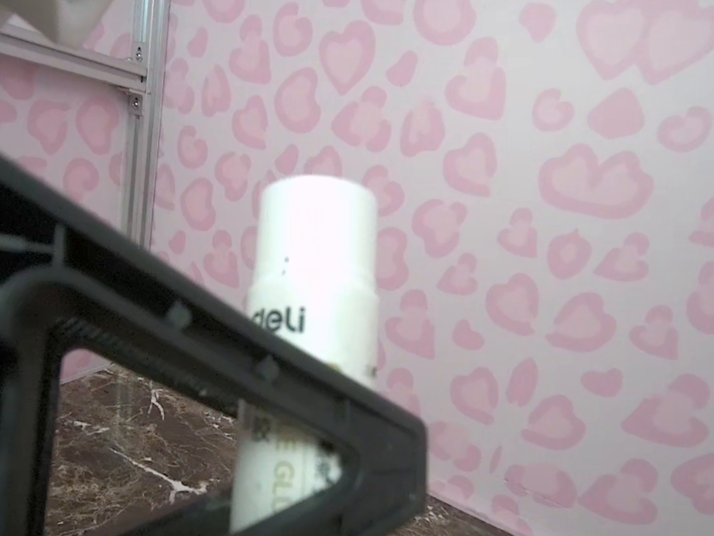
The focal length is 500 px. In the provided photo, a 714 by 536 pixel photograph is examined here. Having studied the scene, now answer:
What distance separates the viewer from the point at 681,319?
0.535 metres

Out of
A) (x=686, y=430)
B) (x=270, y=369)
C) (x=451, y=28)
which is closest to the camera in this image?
(x=270, y=369)

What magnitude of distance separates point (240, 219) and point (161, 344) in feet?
2.231

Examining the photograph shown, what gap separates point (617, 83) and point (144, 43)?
59.6 cm

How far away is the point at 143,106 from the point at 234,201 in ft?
0.622

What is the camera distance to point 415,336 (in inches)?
24.88

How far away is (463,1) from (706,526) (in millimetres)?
577

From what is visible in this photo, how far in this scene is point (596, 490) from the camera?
56.6cm

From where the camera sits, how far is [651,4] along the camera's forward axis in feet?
1.782

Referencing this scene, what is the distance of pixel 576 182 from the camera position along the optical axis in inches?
22.27

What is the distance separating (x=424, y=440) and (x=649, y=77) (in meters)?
0.565

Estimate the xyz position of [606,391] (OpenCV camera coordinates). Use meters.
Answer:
(0.263, 0.128, 0.559)

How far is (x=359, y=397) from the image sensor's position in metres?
0.075

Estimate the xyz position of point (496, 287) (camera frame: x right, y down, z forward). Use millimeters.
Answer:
(156, 26, 595)

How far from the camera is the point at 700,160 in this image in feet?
1.737

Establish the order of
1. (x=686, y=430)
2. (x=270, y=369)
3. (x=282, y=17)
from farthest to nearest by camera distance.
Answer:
(x=282, y=17) > (x=686, y=430) > (x=270, y=369)

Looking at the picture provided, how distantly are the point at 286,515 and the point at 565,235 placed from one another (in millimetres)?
555

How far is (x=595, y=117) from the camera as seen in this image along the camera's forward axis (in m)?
0.559

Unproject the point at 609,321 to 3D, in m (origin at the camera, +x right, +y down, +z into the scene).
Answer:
(0.261, 0.057, 0.557)

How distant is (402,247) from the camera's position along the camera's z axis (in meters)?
0.634

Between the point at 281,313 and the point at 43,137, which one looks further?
the point at 43,137

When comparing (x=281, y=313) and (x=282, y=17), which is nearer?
(x=281, y=313)
